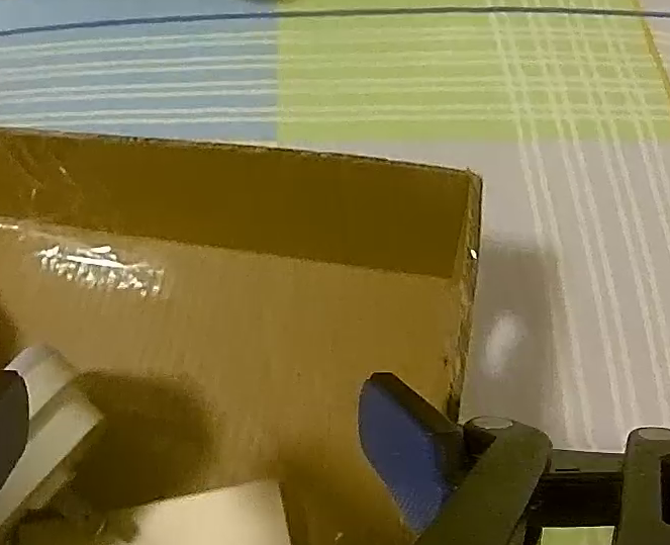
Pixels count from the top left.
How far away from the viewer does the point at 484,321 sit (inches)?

10.1

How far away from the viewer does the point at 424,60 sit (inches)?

12.2

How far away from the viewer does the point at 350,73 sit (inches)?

12.2

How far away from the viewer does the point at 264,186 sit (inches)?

9.1

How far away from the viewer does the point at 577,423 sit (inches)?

9.4

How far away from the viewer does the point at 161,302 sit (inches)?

10.4

